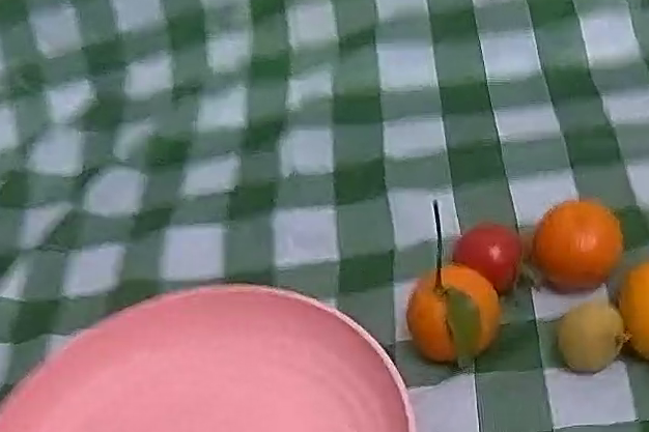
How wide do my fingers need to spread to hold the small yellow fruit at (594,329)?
0.029 m
